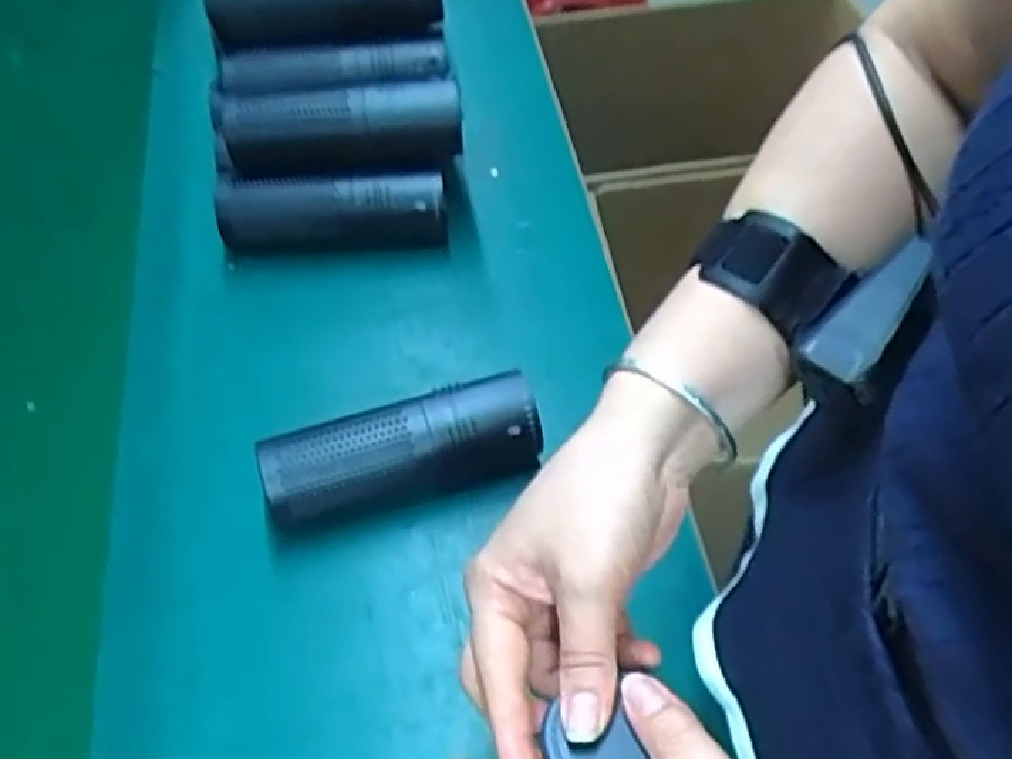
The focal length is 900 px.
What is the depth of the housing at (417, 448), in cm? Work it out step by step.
Endpoints: (263, 490), (538, 415)
Physical span: about 17.1 cm
Span in pixels = sqrt((538 - 263)^2 + (490 - 415)^2) = 285 px
Depth = focal length * physical span / span in pixels = 900 * 17.1 / 285 = 54.0 cm
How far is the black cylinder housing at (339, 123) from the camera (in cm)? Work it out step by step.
Endpoints: (219, 137), (461, 120)
Physical span: about 17.0 cm
Span in pixels = sqrt((461 - 219)^2 + (137 - 120)^2) = 243 px
Depth = focal length * physical span / span in pixels = 900 * 17.0 / 243 = 63.0 cm
